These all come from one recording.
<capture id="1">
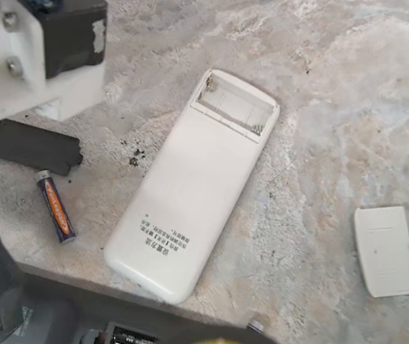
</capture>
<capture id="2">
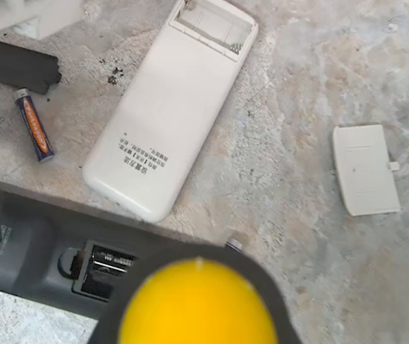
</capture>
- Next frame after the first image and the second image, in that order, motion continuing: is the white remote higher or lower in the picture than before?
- higher
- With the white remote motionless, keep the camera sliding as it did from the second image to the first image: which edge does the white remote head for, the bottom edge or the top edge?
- the bottom edge
